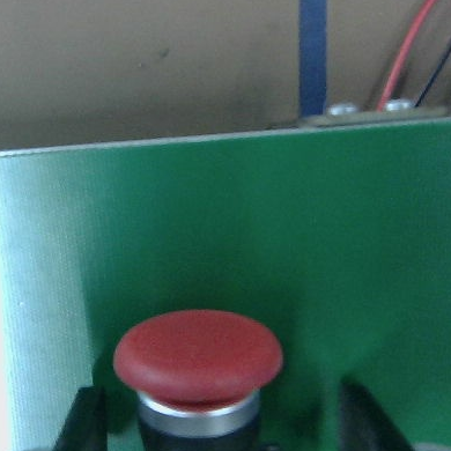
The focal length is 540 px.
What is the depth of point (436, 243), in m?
0.137
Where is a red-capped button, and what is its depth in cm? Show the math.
Location: (197, 360)
Edge pixels: (115, 360), (281, 360)
Size in pixels = 281 - 115 = 166 px
Actual size ~ 4.0 cm
Distance = focal length * actual size / size in pixels = 540 * 4.0 / 166 = 13.0 cm
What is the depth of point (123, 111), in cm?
20.7
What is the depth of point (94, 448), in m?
0.126
